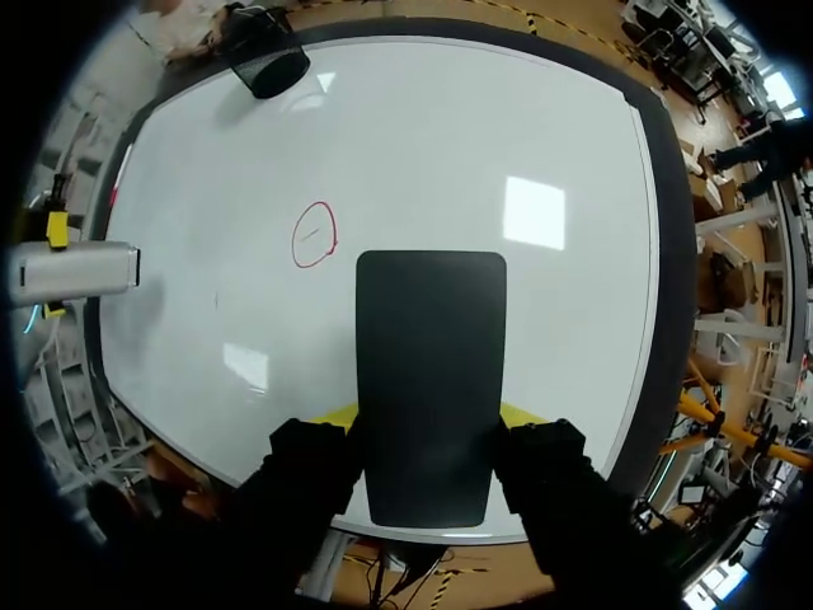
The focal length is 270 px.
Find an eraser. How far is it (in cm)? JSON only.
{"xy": [430, 367], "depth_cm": 8.5}
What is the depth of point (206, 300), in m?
0.22
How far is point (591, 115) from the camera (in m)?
0.20
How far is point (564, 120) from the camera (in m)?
0.20
